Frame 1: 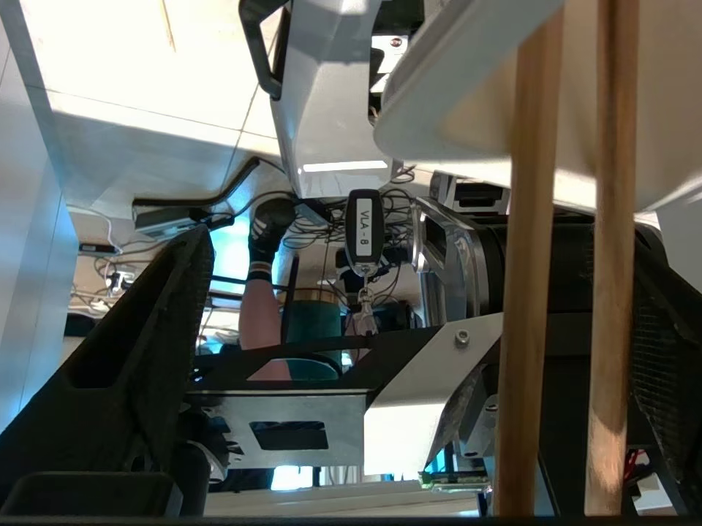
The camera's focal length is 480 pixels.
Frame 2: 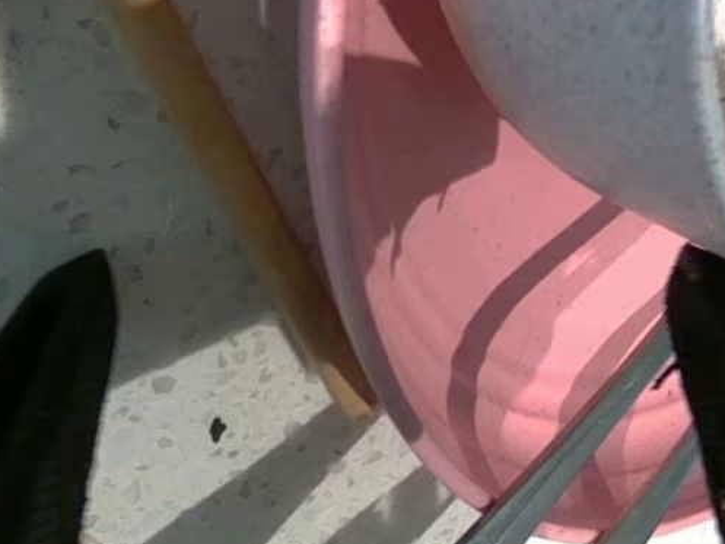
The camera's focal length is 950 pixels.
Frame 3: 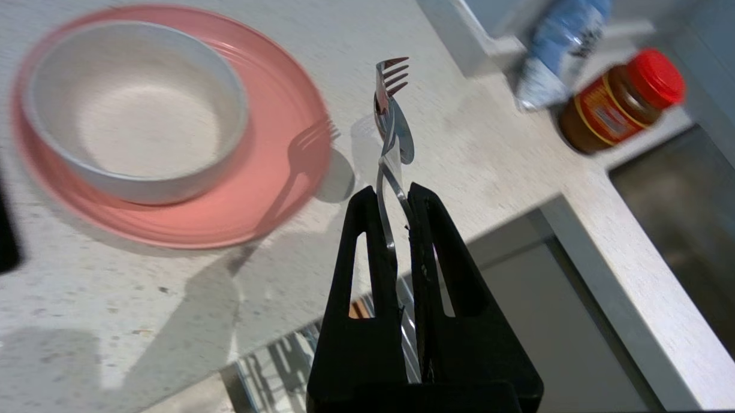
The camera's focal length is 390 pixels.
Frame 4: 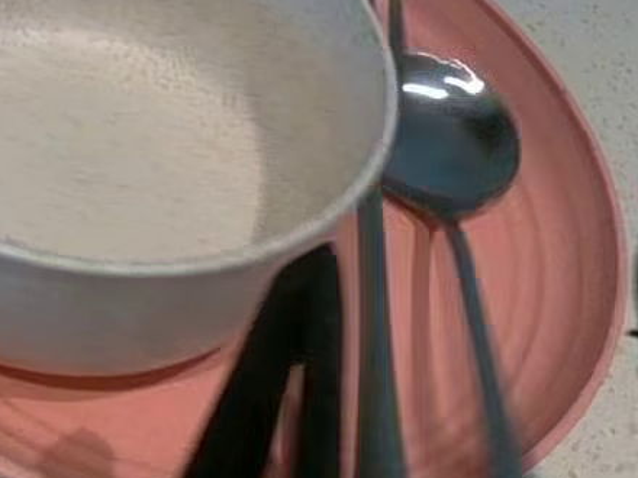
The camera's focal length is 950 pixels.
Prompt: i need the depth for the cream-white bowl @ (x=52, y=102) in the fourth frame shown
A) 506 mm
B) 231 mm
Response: B

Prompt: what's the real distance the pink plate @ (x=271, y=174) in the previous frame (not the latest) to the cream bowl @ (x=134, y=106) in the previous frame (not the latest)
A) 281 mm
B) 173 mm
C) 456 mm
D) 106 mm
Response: D

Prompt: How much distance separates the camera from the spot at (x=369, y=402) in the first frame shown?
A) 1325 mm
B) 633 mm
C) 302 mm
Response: C

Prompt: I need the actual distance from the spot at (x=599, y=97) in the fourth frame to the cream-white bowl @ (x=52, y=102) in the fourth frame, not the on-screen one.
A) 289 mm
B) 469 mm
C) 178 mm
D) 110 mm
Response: C

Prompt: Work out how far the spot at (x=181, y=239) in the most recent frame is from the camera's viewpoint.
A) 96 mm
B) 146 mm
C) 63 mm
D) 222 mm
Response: D

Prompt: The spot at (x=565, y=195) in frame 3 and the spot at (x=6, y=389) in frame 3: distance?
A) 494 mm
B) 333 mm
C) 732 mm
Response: A

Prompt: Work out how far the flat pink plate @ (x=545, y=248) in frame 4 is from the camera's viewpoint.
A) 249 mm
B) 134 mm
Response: A

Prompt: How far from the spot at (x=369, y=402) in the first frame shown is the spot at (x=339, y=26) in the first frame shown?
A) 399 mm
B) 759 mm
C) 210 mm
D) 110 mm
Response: A

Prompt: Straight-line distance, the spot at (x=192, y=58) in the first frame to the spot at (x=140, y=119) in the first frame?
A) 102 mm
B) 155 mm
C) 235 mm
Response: C

